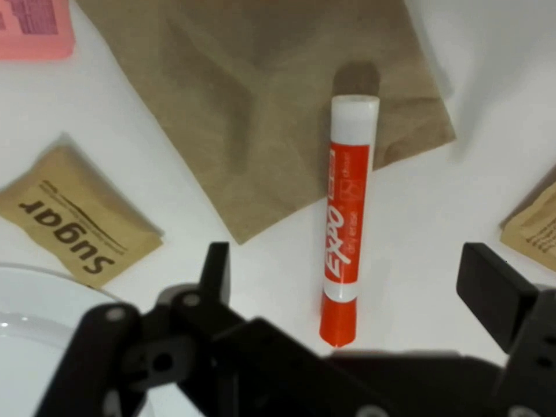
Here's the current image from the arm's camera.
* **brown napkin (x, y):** column 266, row 116
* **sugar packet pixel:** column 76, row 217
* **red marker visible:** Yes
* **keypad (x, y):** No keypad visible
